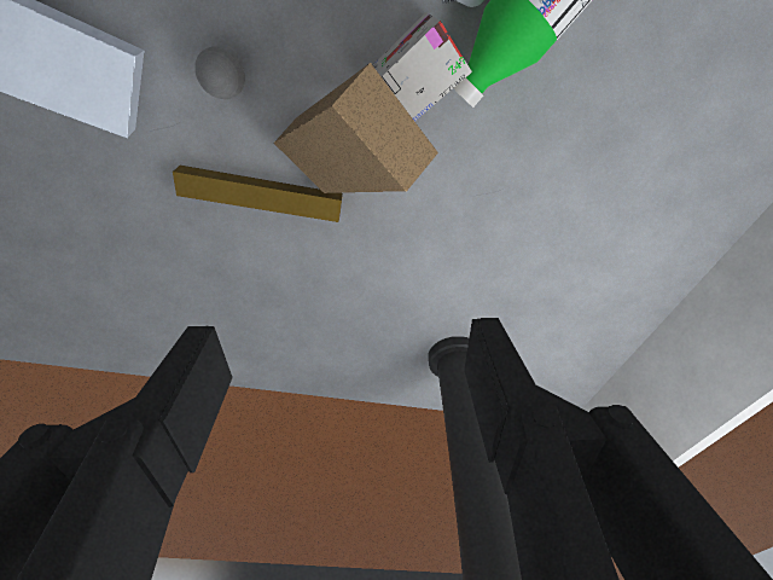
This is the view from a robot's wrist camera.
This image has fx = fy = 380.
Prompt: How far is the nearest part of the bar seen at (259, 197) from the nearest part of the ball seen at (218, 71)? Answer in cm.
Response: 8.5

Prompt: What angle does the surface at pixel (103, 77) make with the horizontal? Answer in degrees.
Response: 9

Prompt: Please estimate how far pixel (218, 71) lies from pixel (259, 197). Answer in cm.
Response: 13.1

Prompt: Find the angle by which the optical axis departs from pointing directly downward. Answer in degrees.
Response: 39

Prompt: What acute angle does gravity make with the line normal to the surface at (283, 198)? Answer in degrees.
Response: 0

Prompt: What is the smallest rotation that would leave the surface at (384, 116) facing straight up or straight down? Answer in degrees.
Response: 35

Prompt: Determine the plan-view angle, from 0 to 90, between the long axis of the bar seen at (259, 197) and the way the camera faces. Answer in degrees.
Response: 78

